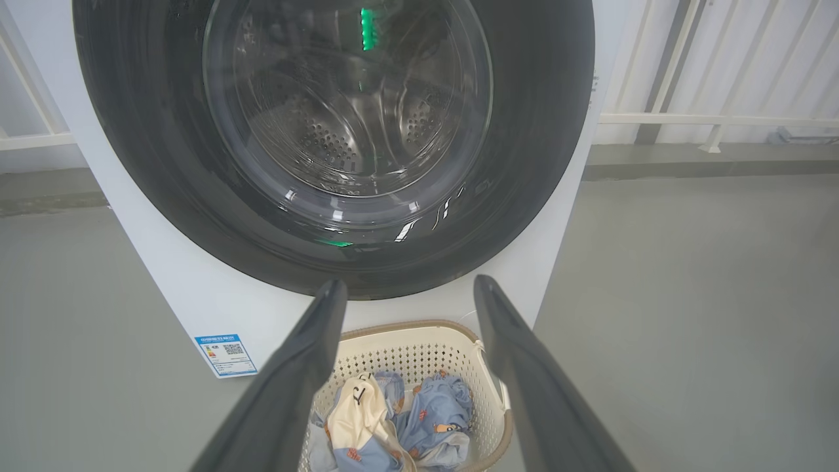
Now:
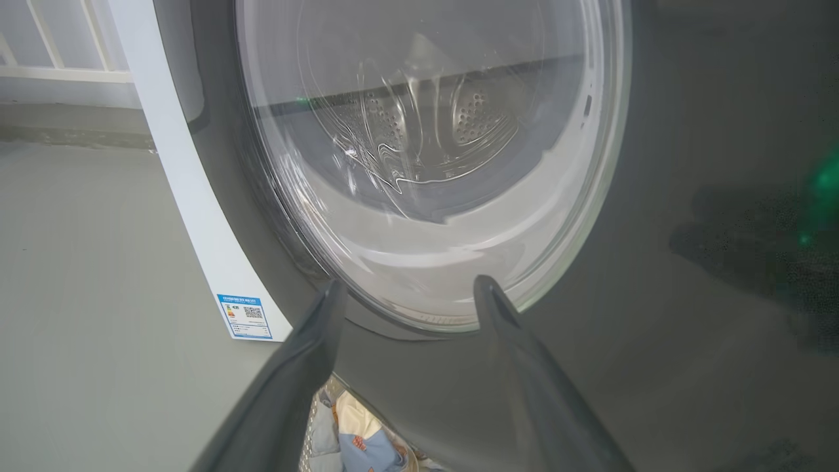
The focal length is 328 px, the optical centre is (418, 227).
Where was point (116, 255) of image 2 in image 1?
[87, 317]
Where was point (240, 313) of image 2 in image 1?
[221, 351]
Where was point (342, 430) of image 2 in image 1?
[336, 445]
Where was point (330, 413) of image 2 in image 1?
[323, 432]
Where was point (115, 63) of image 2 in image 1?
[59, 126]
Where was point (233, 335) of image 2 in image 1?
[218, 375]
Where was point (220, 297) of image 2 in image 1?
[198, 340]
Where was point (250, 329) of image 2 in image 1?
[233, 366]
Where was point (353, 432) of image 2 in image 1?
[347, 446]
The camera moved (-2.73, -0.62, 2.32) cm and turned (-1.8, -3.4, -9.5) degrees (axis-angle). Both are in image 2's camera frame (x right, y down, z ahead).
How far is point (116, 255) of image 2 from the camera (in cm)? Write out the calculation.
In image 1: (87, 317)
Lens distortion: too large to triangulate
Depth ≈ 67.6 cm
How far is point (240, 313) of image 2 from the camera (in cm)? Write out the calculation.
In image 1: (221, 351)
Lens distortion: small
With the camera's turn undone = (221, 351) rotated by (1.8, 3.4, 9.5) degrees = (232, 304)
Disparity in y = 304 − 313 = -9 px, too small to triangulate
Depth ≈ 49.8 cm
